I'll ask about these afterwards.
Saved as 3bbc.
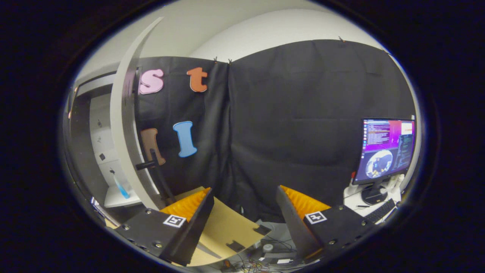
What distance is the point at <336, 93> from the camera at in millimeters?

Roughly 508mm.

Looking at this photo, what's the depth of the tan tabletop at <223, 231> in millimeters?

Roughly 481mm.

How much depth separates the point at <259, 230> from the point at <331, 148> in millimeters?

Roughly 111mm.

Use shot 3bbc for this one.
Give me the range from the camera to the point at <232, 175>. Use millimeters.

Roughly 1201mm.

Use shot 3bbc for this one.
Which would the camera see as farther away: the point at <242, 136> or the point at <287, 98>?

The point at <242, 136>.

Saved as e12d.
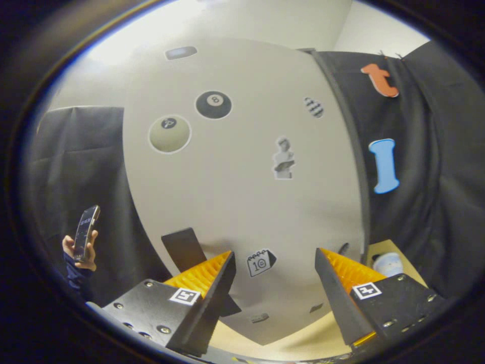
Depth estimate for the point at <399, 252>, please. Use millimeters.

Roughly 472mm.

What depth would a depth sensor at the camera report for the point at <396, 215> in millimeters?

Roughly 571mm.

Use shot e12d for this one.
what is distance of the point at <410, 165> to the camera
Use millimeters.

Roughly 489mm.

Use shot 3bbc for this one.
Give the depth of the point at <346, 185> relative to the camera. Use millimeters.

Roughly 550mm.

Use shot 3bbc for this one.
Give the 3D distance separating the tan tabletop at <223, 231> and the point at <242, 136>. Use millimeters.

Roughly 787mm.

